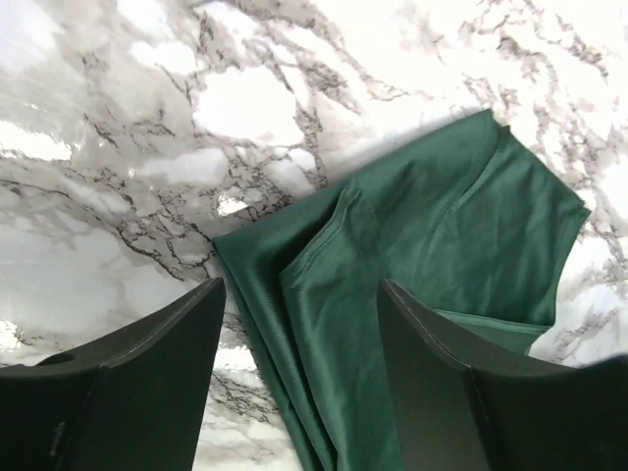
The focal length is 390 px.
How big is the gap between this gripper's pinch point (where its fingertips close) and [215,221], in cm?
6.9

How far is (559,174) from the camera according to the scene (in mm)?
340

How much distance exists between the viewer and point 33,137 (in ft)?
0.500

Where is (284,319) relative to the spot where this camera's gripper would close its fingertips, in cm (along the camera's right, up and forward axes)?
(-1.0, -2.1, 4.2)

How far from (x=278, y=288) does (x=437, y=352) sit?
0.372ft

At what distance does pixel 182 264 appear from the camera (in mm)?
188

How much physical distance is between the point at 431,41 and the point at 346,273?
0.163m

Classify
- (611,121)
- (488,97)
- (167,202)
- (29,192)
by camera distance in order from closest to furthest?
(29,192) → (167,202) → (488,97) → (611,121)

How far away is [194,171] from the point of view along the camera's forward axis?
185 millimetres

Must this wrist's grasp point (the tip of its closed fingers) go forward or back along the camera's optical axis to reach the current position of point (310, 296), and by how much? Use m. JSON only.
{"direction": "forward", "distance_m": 0.038}

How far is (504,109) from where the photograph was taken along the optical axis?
0.291 meters

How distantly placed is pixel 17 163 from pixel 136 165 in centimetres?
4.4

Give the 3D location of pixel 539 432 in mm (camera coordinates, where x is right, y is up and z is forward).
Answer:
(29, -25, 49)

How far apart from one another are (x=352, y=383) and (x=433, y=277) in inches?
4.08

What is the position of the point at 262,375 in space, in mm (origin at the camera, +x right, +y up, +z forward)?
(-31, -77, 219)

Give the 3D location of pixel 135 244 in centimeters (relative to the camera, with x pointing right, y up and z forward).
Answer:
(-8.3, -0.2, 17.6)

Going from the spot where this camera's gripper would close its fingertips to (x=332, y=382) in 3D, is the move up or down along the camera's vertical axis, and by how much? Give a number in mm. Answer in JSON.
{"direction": "down", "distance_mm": 57}

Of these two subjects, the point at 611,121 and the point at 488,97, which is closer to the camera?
the point at 488,97

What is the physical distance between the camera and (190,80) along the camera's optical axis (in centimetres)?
17.8

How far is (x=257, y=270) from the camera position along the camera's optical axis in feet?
0.594

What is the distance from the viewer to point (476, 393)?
0.060 m

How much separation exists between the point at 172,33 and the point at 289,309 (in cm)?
13.8

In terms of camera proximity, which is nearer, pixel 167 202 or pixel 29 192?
pixel 29 192

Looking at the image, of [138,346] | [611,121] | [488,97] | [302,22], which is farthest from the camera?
[611,121]

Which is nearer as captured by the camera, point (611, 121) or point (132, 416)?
point (132, 416)

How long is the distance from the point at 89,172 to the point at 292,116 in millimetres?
102

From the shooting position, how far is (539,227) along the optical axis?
0.330 metres
